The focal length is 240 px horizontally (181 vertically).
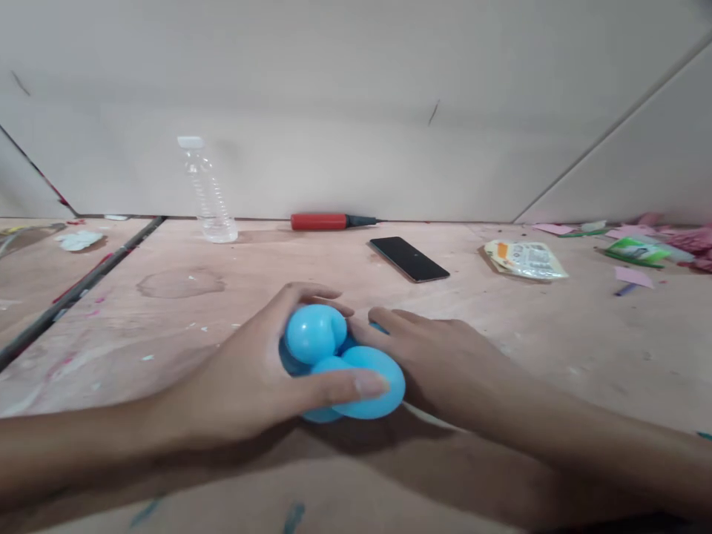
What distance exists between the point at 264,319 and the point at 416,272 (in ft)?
1.09

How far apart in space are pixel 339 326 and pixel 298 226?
0.39m

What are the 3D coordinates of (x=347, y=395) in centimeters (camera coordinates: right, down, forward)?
(-0.5, 8.5, 12.2)

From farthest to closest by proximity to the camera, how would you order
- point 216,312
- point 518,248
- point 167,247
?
point 518,248
point 167,247
point 216,312

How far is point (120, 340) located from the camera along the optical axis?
239 millimetres

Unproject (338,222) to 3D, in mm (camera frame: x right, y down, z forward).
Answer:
(-41, -134, 532)

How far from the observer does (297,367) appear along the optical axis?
159mm

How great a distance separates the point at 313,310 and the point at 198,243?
0.38 metres

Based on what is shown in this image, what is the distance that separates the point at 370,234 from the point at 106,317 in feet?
1.59

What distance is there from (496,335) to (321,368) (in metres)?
0.28

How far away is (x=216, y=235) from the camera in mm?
429

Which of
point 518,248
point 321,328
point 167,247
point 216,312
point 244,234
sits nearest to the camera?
point 321,328

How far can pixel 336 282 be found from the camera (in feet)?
1.26

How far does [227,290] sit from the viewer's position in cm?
33.2

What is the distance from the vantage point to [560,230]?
0.75m

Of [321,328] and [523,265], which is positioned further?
[523,265]

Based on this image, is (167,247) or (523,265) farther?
(523,265)

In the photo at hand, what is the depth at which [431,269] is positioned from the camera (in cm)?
45.6

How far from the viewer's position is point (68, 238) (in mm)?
364

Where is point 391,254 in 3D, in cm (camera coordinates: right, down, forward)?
(6.7, -3.4, 48.1)

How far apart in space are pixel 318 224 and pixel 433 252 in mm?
256

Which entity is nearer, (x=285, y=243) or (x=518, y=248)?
(x=285, y=243)

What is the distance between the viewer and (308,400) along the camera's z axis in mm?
116
